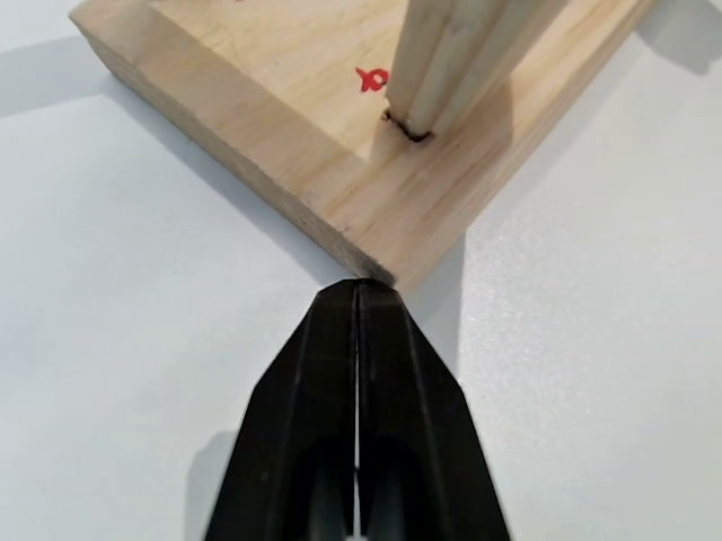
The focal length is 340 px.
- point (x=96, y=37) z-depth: 5 inches
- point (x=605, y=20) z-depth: 5 inches
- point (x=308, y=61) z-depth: 5 inches
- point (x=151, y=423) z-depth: 4 inches
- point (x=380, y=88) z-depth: 4 inches
